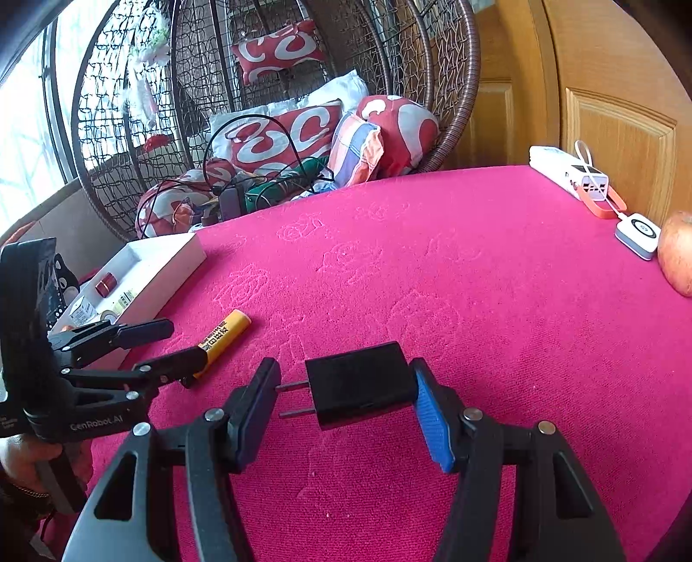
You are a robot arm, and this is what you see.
Estimate depth: the black plug adapter. Round it. Answer None if you can't see it.
Answer: 10 cm.
How much distance separates the camera from the spot at x=382, y=491? Round it.
Answer: 10 cm.
I'd like the distance from the camera to the spot at x=325, y=414. Round it.
Answer: 9 cm.
